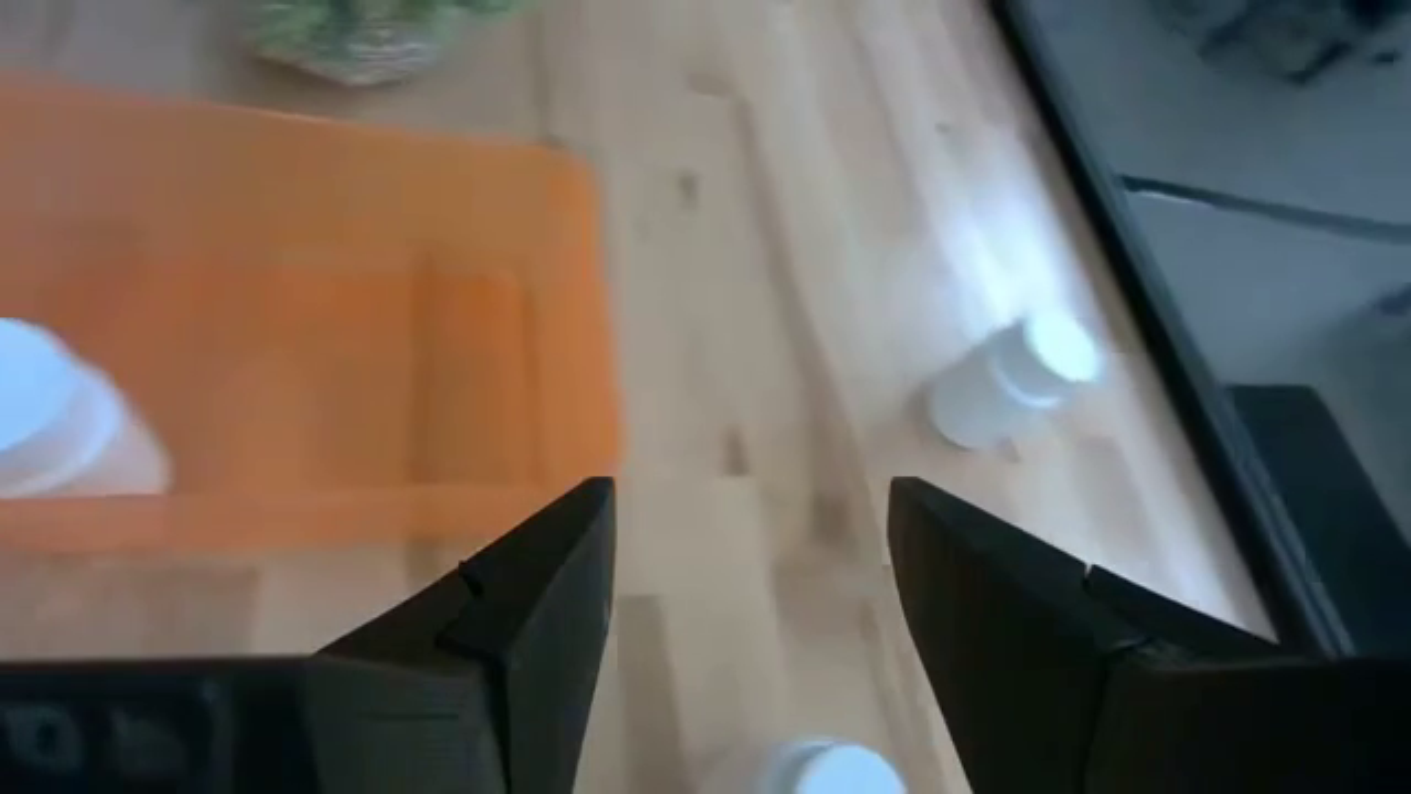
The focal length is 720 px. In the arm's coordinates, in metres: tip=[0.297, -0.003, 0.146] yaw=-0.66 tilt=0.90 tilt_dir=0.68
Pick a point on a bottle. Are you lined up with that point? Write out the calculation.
Bottle: pixel (80, 451)
Where the gripper would land if lowered straight down: (600, 673)
Gap right in the image ≈ -0.142 m
Gap up in the image ≈ 0.036 m
Image right, in the arm's axes = (cos(yaw), sin(yaw)) = (cos(-0.66), sin(-0.66)) = (0.790, -0.613)
Image up, in the arm's axes = (-sin(yaw), cos(yaw)) = (0.613, 0.790)
Move = gap right × image right + gap up × image up = -0.142 × (0.790, -0.613) + 0.036 × (0.613, 0.790) = (-0.090, 0.115) m
New position = tip + move = (0.297, -0.003) + (-0.090, 0.115) = (0.207, 0.112) m
Distance to move = √((-0.090)² + 0.115²) = 0.146 m
Lined up (within 0.02 m)? 0.146 ≥ 0.02, so no
